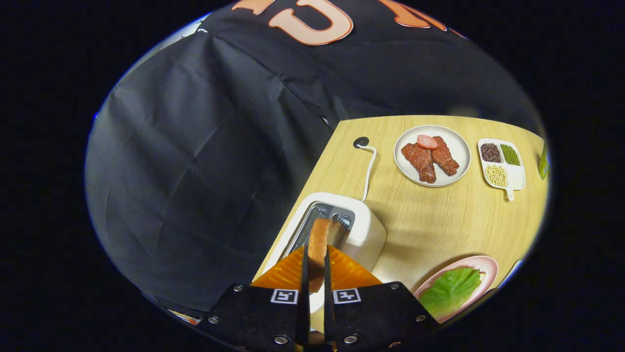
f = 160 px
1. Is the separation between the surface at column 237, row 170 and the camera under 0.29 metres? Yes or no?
No.
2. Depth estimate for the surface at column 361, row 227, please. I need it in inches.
About 6.9 inches.
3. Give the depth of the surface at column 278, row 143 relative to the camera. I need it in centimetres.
Somewhere near 87.6 centimetres.
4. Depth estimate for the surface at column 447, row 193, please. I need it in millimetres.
The surface at column 447, row 193 sits about 263 millimetres away.
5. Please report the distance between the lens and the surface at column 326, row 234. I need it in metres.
Looks like 0.149 metres.
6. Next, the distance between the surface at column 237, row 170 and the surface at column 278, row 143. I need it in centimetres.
The distance is about 30.4 centimetres.
